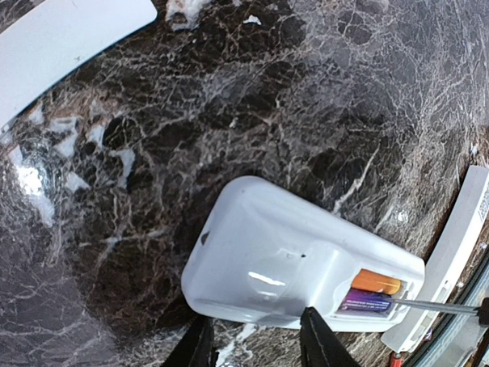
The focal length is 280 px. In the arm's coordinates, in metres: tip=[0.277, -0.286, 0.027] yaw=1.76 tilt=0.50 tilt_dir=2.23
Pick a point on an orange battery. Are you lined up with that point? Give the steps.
Orange battery: at (368, 281)
Going straight down, the gripper lands at: (258, 321)
Gap right in the image: about 0.048 m
Gap up in the image: about 0.006 m
Image right, in the arm's axes = (cos(yaw), sin(yaw)) = (cos(1.76), sin(1.76)) = (-0.188, 0.982)
Image up, in the arm's axes = (-sin(yaw), cos(yaw)) = (-0.982, -0.188)
Move = gap right * image right + gap up * image up = 0.048 * (-0.188, 0.982) + 0.006 * (-0.982, -0.188) = (-0.015, 0.046) m
Goal = tip + move = (0.277, -0.286) + (-0.015, 0.046) = (0.262, -0.240) m
Length of the move = sqrt((-0.015)^2 + 0.046^2) = 0.048 m
Lined up (within 0.02 m)? 0.048 >= 0.02, so no
